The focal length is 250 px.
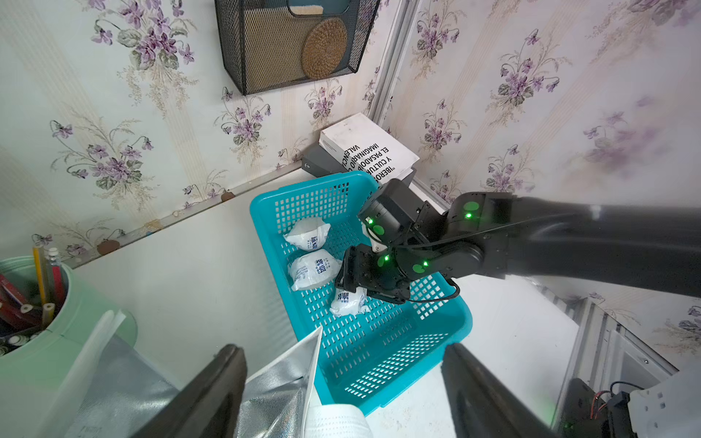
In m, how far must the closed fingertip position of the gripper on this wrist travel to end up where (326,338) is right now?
0.362

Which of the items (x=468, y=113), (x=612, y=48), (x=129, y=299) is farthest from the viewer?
(x=468, y=113)

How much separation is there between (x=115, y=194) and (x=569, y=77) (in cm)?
86.9

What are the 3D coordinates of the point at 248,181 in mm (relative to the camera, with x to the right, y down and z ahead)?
(-246, -81, 622)

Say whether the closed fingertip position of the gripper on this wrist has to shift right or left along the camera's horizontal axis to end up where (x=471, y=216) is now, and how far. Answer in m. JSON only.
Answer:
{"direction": "right", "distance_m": 0.130}

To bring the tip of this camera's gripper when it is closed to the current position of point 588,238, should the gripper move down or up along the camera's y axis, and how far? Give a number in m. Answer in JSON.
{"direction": "up", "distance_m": 0.033}

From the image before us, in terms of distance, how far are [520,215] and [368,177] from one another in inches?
13.02

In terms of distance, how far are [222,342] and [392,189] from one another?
0.348 meters

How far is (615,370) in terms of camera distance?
509 mm

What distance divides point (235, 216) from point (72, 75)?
297 millimetres

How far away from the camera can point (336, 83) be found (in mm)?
641

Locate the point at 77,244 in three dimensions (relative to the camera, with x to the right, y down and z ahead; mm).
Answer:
(-469, 46, 430)

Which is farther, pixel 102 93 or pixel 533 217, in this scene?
pixel 102 93

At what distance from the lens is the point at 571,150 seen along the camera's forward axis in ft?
1.722

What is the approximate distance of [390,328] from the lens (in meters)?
0.459

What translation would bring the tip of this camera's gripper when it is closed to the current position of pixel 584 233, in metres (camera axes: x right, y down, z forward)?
(0.192, -0.038, 0.102)

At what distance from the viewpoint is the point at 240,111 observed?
502 mm

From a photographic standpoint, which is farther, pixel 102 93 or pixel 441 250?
pixel 102 93

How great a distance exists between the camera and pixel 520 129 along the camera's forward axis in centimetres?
57.3

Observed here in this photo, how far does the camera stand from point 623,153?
0.473 m

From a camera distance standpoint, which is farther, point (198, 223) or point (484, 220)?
point (198, 223)

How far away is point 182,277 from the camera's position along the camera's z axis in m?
0.437

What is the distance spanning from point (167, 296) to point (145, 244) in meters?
0.115

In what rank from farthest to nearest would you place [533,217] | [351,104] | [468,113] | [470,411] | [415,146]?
[415,146]
[351,104]
[468,113]
[533,217]
[470,411]

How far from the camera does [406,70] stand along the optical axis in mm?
704

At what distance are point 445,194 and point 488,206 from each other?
551 millimetres

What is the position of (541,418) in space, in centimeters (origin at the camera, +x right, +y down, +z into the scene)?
(34.1, 33.1, 42.9)
